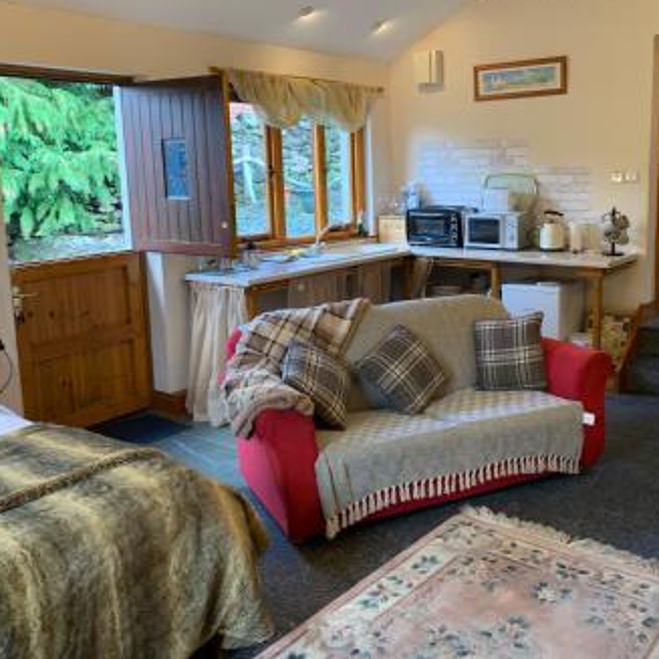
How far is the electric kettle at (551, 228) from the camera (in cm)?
524.6
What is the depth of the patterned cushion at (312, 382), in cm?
319.7
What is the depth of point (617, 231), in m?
5.06
